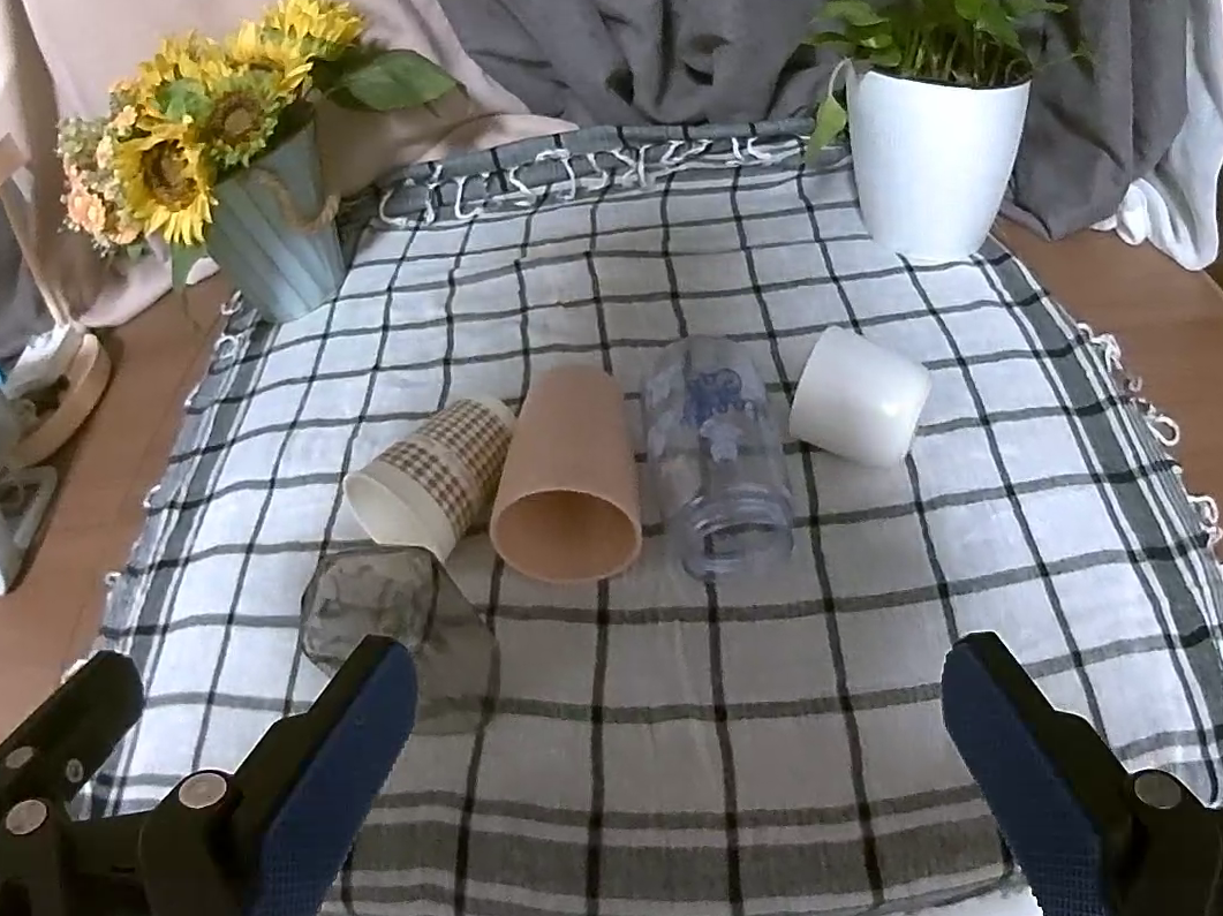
### What would the tan cup located at (567, 478) measure tip to tip? Answer in cm.
12.0 centimeters

### Does the small white cup located at (861, 394) measure wider than 5 centimeters across?
yes

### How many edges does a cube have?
Twelve.

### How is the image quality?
Fairly clear, with soft, even lighting.

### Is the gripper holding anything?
No, it's open and empty.

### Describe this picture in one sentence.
Several different cups lie on their sides on a black-and-white checked cloth, with sunflowers and a potted green plant behind them and gripper fingers in the foreground.

